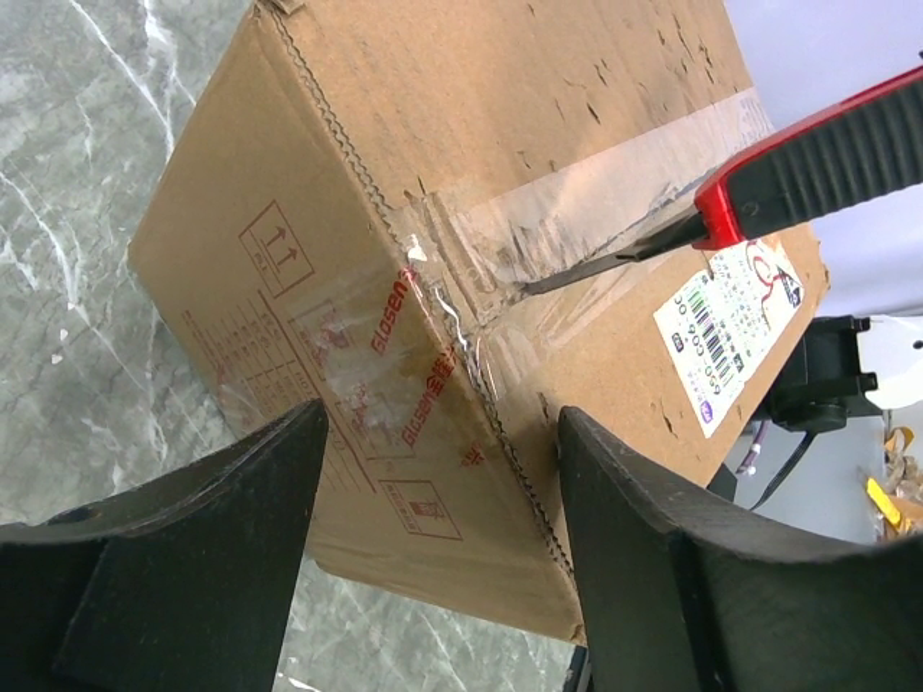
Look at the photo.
Query: If the image is split into two equal columns numbered 0 and 1 from the right, which holds the white printed shipping label at (726,317), column 0 or column 1? Answer in JSON.
Result: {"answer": "column 0"}
Query: Which is nearer to bumping into the top border of the picture: the black-and-red-handled cutter at (851,154) or the white printed shipping label at (726,317)? Answer in JSON.
Result: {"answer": "the black-and-red-handled cutter"}
Query: Suppose someone insists the black-and-red-handled cutter at (851,154) is not closer to the camera than the white printed shipping label at (726,317). Are they wrong or right? Answer in JSON.
Result: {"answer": "wrong"}
Query: To set a sponge in the opposite half of the image from the black-and-red-handled cutter at (851,154), should the robot put it in the left or right half? Answer in JSON.
Result: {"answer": "left"}
Query: With two side-by-side cameras at this spot, which would have the bigger pixel offset between views: the black-and-red-handled cutter at (851,154) or the white printed shipping label at (726,317)? Answer in JSON.
Result: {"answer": "the black-and-red-handled cutter"}
